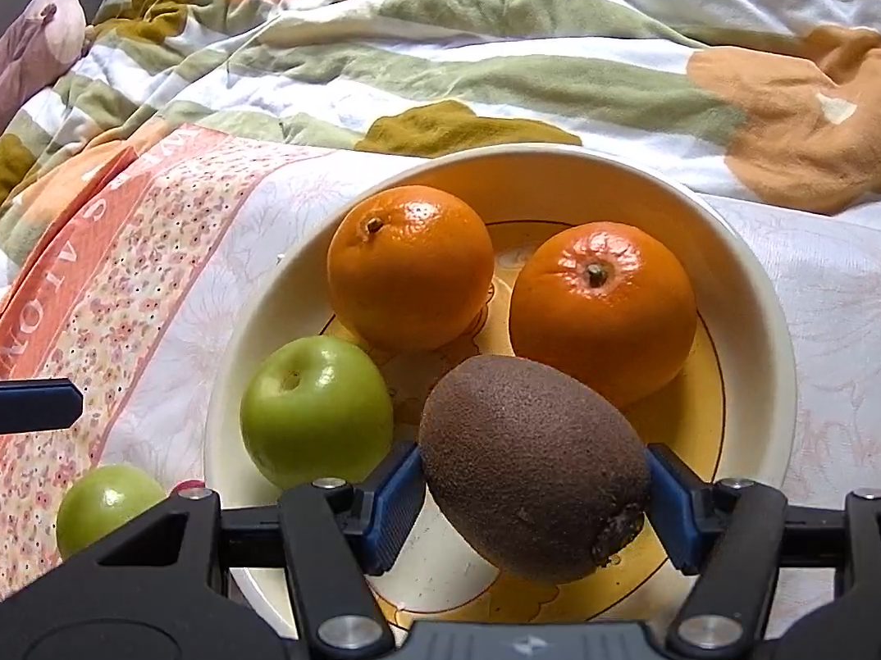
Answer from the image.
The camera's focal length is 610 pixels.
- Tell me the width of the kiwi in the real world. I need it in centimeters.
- Looks like 5.3 centimetres.
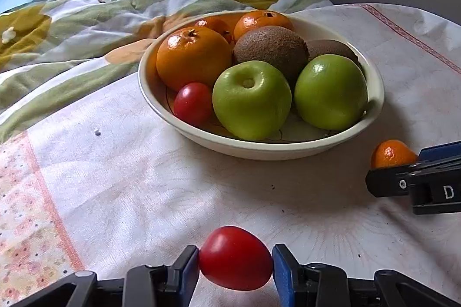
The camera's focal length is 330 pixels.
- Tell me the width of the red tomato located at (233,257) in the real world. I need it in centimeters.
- Looks like 3.4 centimetres.
